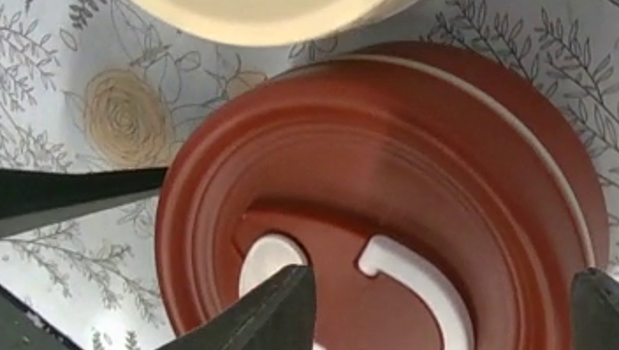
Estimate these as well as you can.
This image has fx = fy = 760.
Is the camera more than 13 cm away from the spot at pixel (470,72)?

Yes

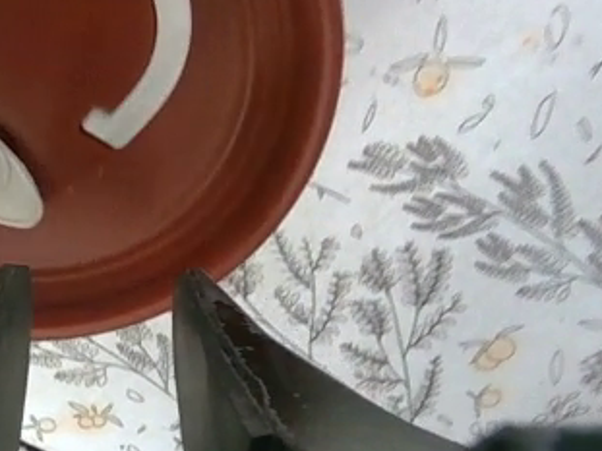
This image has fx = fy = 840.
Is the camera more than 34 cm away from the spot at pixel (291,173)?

No

